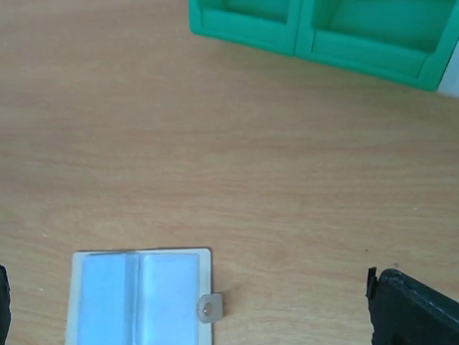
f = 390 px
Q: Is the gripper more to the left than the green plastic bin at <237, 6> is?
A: yes
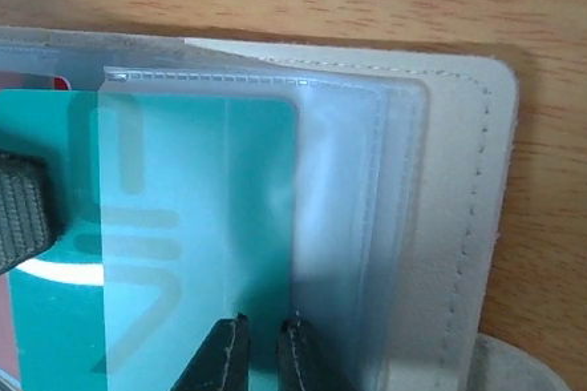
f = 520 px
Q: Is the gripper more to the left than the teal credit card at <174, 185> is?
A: no
